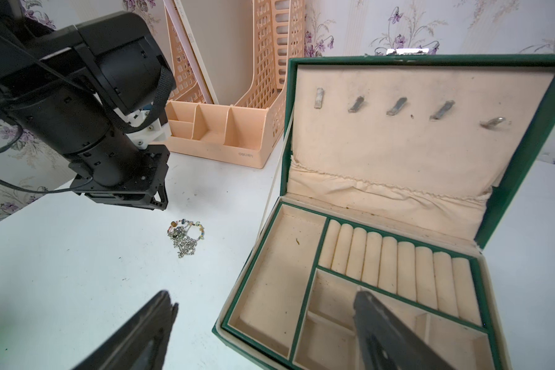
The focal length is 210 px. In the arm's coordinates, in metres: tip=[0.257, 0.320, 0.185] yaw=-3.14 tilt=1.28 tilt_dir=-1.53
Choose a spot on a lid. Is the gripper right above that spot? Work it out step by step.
Lid: pixel (428, 160)
Where the gripper would land: (277, 355)
Offset right in the image ≈ 0.175 m
Offset up in the image ≈ 0.148 m
Image right, in the arm's axes = (cos(yaw), sin(yaw)) = (cos(-3.14), sin(-3.14)) = (-1.000, -0.002)
Image up, in the arm's axes = (-sin(yaw), cos(yaw)) = (0.002, -1.000)
Move = offset right · image right + offset up · image up = 0.175 · (-1.000, -0.002) + 0.148 · (0.002, -1.000) = (-0.175, -0.148) m
Target = tip + move = (0.257, 0.320) + (-0.175, -0.148) = (0.082, 0.172) m
Distance to move = √((-0.175)² + (-0.148)²) = 0.229 m
Lined up (within 0.02 m)? 0.229 ≥ 0.02, so no
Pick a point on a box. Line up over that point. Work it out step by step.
Box: pixel (403, 178)
Where the gripper would land: (277, 355)
Offset right in the image ≈ 0.157 m
Offset up in the image ≈ 0.148 m
Image right, in the arm's axes = (cos(yaw), sin(yaw)) = (cos(-3.14), sin(-3.14)) = (-1.000, -0.002)
Image up, in the arm's axes = (-sin(yaw), cos(yaw)) = (0.002, -1.000)
Move = offset right · image right + offset up · image up = 0.157 · (-1.000, -0.002) + 0.148 · (0.002, -1.000) = (-0.157, -0.148) m
Target = tip + move = (0.257, 0.320) + (-0.157, -0.148) = (0.100, 0.172) m
Distance to move = √((-0.157)² + (-0.148)²) = 0.216 m
Lined up already (within 0.02 m)? 0.216 ≥ 0.02, so no
